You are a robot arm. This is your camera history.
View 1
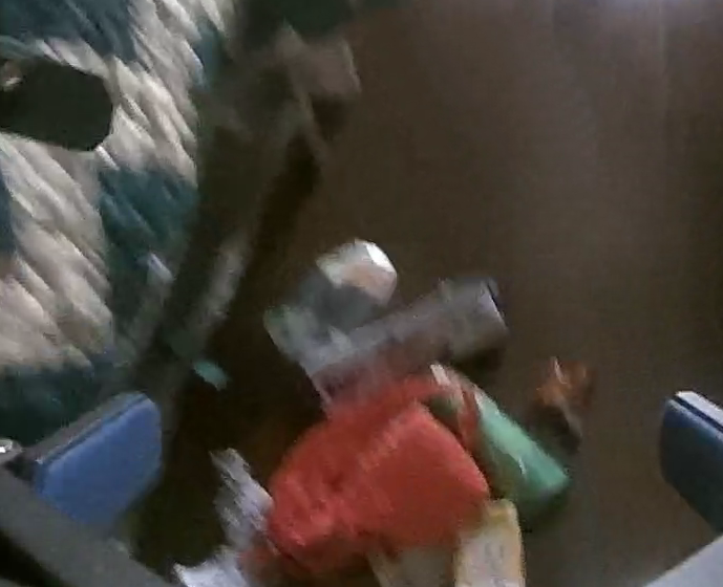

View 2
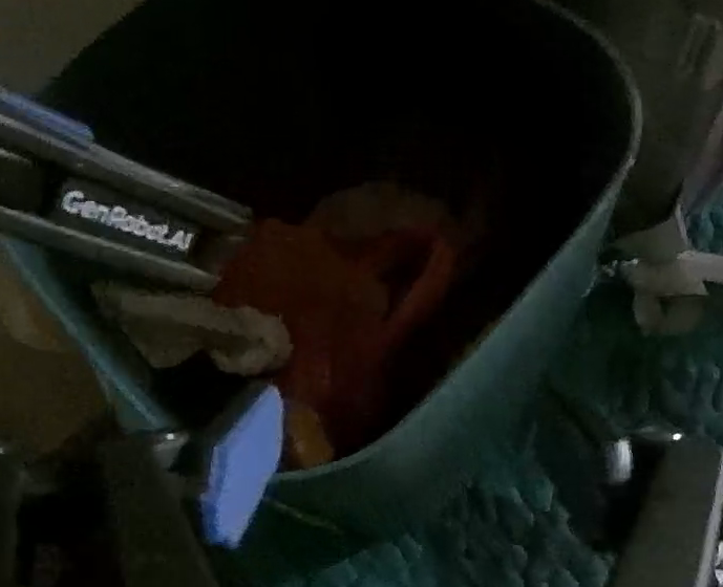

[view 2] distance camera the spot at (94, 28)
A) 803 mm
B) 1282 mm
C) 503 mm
C
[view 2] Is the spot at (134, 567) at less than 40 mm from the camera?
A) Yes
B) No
B
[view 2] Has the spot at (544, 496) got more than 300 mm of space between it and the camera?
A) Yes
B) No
A
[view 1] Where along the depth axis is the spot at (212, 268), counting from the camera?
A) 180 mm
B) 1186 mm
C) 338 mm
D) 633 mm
D
